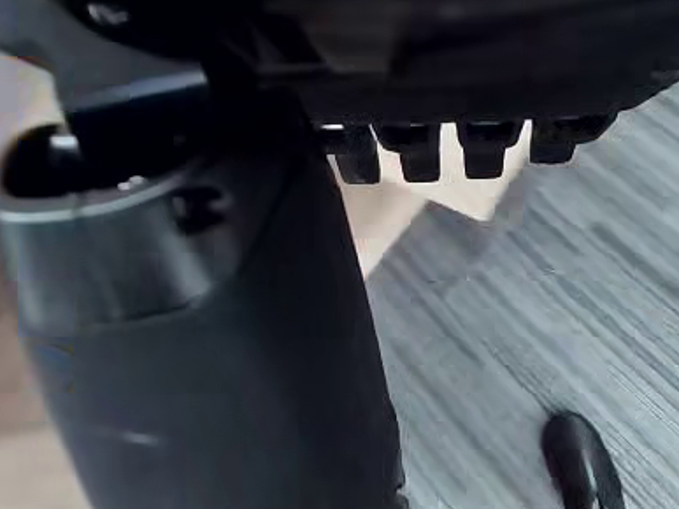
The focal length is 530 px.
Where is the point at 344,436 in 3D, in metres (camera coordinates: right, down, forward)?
(0.001, 0.022, 0.066)

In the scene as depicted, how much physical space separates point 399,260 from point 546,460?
1.016ft

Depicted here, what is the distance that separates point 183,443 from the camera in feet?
0.190

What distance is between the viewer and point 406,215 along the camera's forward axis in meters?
0.713

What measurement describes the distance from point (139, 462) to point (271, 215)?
0.094ft

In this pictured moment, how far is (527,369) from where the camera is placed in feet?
1.964

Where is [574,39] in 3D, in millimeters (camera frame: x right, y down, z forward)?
(23, -21, 49)

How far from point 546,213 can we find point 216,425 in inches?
24.18

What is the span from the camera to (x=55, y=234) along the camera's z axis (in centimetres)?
5.0

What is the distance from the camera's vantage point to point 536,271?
60.8 centimetres

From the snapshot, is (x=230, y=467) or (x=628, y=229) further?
(x=628, y=229)

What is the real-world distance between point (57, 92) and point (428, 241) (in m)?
0.661

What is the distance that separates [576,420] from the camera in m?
0.545

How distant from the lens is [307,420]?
6.2 centimetres

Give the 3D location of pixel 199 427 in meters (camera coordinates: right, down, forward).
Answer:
(-0.014, 0.018, 0.058)

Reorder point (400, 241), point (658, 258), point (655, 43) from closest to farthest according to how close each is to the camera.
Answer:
point (655, 43) < point (658, 258) < point (400, 241)

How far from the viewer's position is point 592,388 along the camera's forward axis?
0.555 metres

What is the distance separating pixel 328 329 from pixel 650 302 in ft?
1.907

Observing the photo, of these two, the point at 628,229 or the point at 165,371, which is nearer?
the point at 165,371

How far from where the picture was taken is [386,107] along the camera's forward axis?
0.064 metres

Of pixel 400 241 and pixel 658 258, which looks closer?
pixel 658 258

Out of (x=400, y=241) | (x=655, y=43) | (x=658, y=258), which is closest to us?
(x=655, y=43)

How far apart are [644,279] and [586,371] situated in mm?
120
